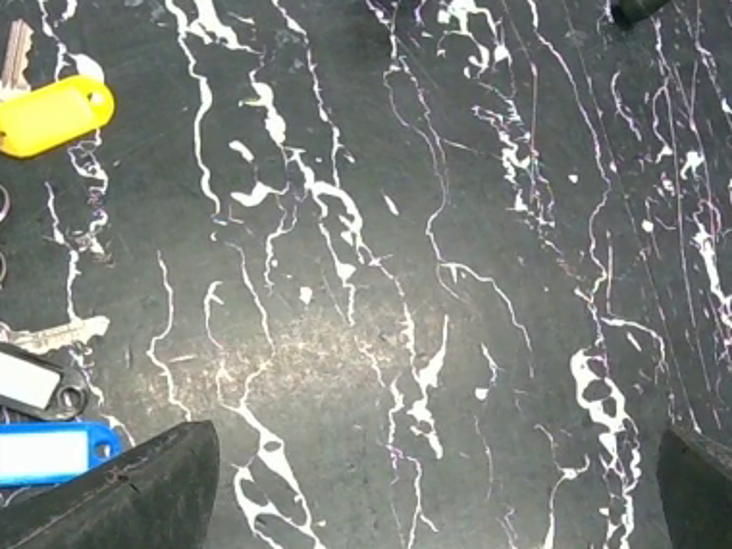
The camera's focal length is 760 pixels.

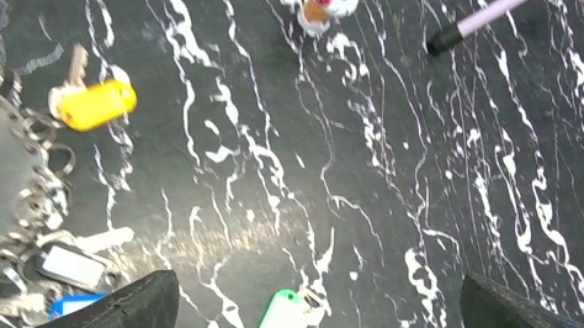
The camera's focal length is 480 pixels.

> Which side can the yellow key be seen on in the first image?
left
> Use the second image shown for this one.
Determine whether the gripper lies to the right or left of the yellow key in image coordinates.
right
